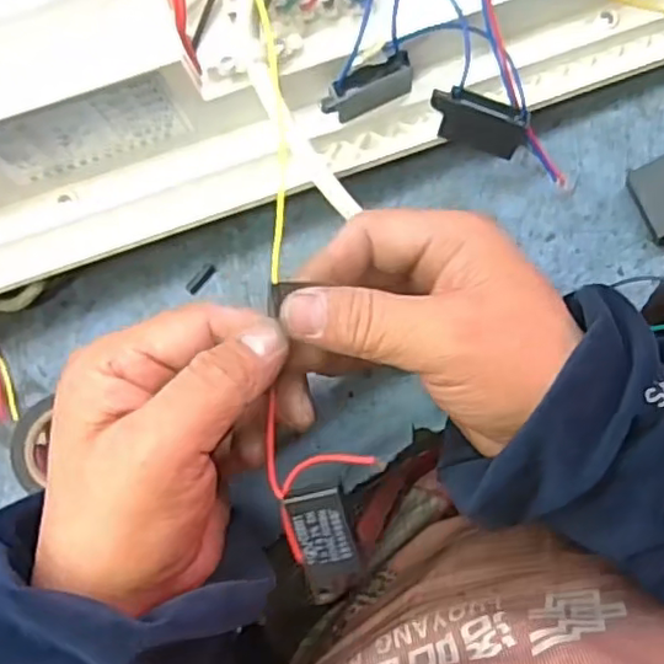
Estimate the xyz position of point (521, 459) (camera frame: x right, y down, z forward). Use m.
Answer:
(0.072, 0.048, 0.258)

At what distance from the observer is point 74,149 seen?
13.68 inches

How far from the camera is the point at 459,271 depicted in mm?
274

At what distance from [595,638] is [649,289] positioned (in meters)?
0.172

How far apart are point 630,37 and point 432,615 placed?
0.295 meters

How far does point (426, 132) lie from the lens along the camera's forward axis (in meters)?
0.361

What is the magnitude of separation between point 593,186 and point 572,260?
41 millimetres

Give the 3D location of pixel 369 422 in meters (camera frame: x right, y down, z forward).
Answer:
(0.022, 0.046, 0.363)

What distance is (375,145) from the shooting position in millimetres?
365

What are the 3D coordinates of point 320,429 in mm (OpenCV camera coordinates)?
(-3, 51, 372)

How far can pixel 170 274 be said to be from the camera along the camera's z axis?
0.409 m

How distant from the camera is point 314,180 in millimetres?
344

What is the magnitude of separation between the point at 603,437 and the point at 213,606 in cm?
15.3

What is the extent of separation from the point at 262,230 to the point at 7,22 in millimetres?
134

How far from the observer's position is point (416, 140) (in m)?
0.360

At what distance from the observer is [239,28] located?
0.328m

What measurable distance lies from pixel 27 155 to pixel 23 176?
1.4 cm

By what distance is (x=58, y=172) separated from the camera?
1.176ft
